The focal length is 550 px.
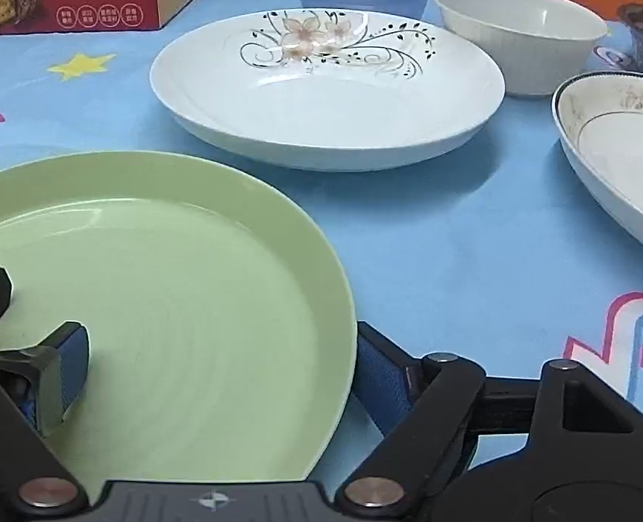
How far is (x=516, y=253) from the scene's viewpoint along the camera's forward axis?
0.205 m

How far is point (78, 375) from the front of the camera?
0.123 meters

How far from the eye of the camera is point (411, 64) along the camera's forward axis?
0.311m

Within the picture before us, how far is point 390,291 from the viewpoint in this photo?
188mm

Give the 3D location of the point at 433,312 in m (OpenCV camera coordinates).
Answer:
(0.037, 0.017, 0.181)

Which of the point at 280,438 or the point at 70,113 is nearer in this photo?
the point at 280,438

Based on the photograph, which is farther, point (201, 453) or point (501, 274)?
point (501, 274)

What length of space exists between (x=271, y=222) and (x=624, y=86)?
233mm

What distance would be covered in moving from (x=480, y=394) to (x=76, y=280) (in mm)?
125

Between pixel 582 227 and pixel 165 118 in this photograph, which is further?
pixel 165 118

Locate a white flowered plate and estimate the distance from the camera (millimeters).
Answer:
(327, 82), 310 millimeters

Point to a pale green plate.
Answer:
[160,306]

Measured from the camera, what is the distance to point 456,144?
0.219m

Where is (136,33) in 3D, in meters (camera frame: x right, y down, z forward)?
(-0.137, -0.173, 0.382)

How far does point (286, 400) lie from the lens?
0.432 ft

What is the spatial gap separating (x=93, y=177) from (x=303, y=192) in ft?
0.279

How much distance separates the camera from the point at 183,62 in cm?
27.9

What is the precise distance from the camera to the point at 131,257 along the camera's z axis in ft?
0.556

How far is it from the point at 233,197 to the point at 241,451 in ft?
0.281

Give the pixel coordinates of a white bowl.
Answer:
[518,30]
